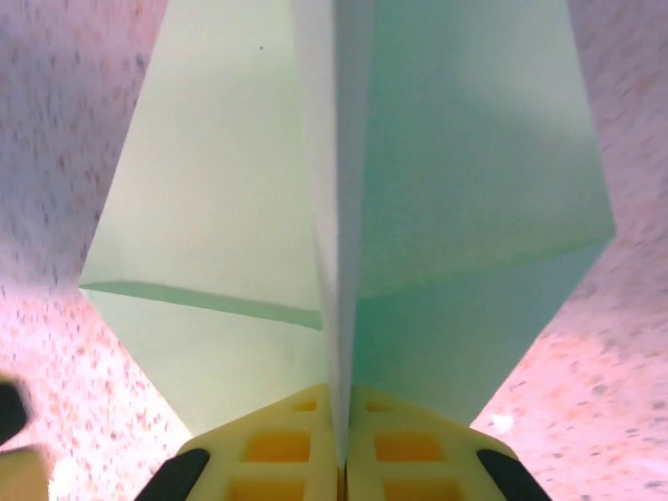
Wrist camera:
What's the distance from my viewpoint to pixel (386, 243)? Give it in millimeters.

about 80 millimeters

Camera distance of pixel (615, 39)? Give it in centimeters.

about 11.7 centimeters

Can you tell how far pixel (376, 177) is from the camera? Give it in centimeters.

about 7.9 centimeters

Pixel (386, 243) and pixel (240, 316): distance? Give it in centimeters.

about 3.3 centimeters

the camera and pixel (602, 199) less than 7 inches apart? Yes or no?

yes

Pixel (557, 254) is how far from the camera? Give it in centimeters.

about 8.3 centimeters

